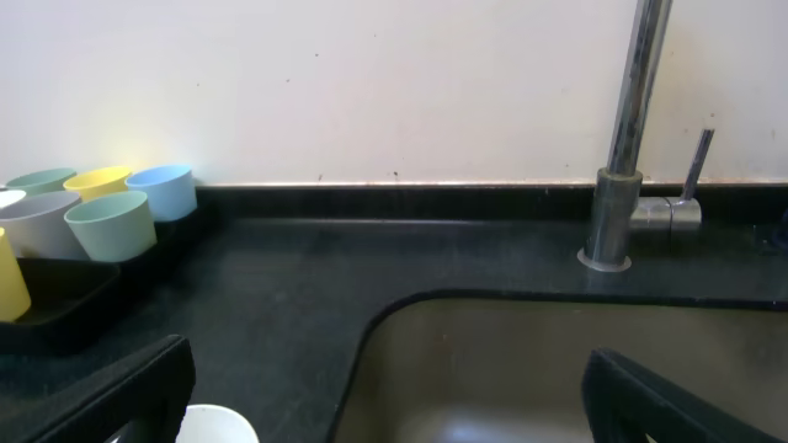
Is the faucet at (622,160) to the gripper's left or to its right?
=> I'd say right.
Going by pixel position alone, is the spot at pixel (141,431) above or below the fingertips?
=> In the photo, the spot at pixel (141,431) is below the fingertips.
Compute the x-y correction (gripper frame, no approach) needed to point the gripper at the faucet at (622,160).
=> Move the gripper 7.6 inches to the right and 1.6 inches down.
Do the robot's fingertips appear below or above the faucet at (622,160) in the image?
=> In the image, the robot's fingertips are below the faucet at (622,160).
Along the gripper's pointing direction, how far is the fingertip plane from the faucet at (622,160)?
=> It's 10.3 inches.
